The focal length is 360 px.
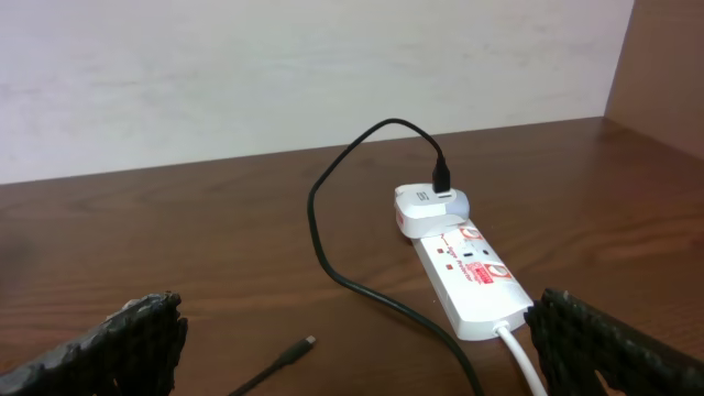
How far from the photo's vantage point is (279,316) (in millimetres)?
308

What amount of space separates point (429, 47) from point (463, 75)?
3.05 inches

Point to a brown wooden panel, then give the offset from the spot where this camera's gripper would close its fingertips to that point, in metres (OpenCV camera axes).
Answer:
[671, 66], offset (0.477, -0.226, 0.427)

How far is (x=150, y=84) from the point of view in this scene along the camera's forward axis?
0.535 m

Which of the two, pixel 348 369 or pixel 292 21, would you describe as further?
pixel 292 21

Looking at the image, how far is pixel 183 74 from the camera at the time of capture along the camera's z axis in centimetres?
53.2

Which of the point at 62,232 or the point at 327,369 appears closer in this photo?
the point at 327,369

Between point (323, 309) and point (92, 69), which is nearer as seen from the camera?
point (323, 309)

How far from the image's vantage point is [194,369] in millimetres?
270

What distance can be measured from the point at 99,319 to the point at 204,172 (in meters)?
0.289

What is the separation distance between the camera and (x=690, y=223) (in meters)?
0.374

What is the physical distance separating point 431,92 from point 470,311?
42.0 cm

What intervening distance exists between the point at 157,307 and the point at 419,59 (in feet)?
1.846

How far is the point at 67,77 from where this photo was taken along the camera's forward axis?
20.40 inches

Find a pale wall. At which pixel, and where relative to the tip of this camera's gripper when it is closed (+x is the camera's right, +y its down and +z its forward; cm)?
[275, 76], offset (-11.2, -21.9, 45.5)

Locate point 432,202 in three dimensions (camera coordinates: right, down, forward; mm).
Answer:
(81, 7, 345)

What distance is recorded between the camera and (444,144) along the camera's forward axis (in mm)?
596

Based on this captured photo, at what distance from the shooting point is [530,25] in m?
0.565

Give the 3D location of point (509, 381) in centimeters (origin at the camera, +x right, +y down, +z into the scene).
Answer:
(11.1, 12.8, 24.4)
